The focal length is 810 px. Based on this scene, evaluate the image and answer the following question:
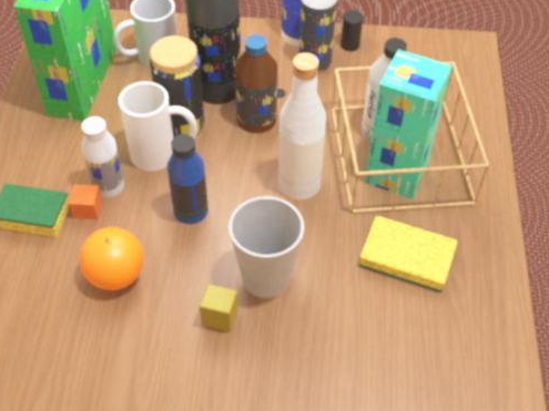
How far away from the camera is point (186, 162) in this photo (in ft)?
3.345

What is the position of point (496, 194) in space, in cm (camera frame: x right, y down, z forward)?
(31.4, -1.6, 114.5)

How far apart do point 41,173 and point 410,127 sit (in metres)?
0.527

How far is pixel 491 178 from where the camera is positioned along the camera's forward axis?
1.162 meters

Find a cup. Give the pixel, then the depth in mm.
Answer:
(266, 236), 1041 mm

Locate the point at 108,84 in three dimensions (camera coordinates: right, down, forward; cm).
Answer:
(-26.2, -19.1, 127.4)

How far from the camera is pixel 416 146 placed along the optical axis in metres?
1.056

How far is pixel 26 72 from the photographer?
4.229 ft

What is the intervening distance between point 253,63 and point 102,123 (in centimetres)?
22.5

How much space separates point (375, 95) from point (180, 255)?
34.9 centimetres

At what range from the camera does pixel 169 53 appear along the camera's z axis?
1.104 m

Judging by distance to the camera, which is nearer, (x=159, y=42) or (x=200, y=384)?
(x=200, y=384)

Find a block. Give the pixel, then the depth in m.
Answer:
(219, 307), 0.974 m

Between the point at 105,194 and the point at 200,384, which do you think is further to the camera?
the point at 105,194

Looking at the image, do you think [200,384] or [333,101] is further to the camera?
[333,101]

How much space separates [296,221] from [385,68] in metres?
0.265

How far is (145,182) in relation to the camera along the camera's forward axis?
115.3 cm

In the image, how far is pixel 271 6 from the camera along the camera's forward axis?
8.257ft

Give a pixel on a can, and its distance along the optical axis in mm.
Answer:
[317, 24], 1213 mm

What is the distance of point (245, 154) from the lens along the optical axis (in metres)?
1.187
